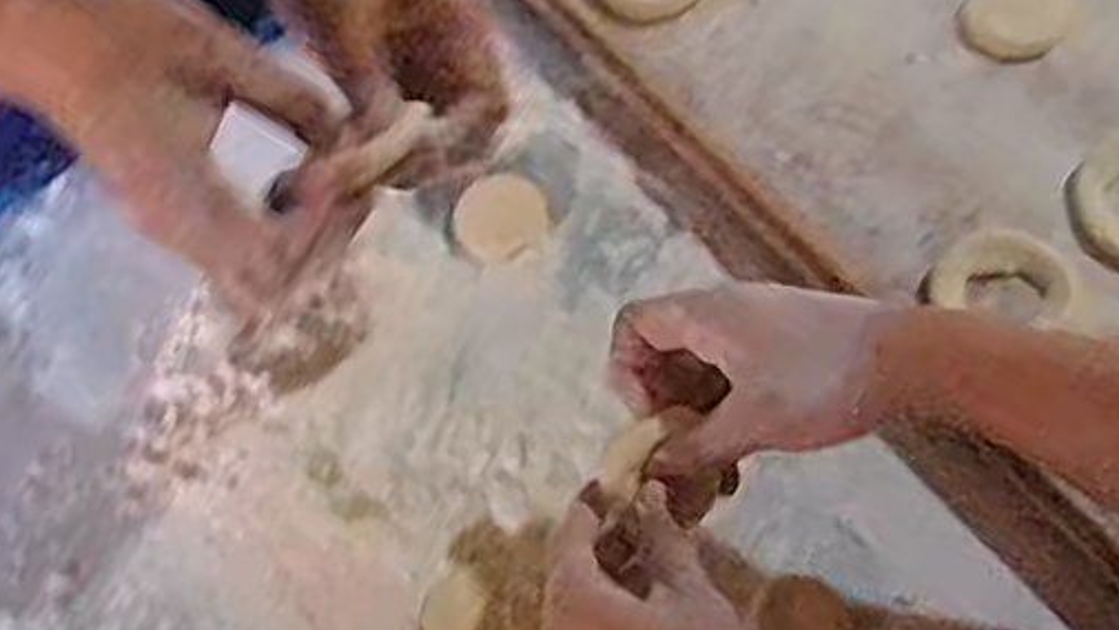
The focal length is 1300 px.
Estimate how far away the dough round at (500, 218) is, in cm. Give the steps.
Opposite edges: (450, 219), (551, 219)
Actual size ≈ 5.2 cm
Size in pixels = 551 - 450 = 101 px
Depth = focal length * actual size / size in pixels = 1300 * 5.2 / 101 = 66.9 cm
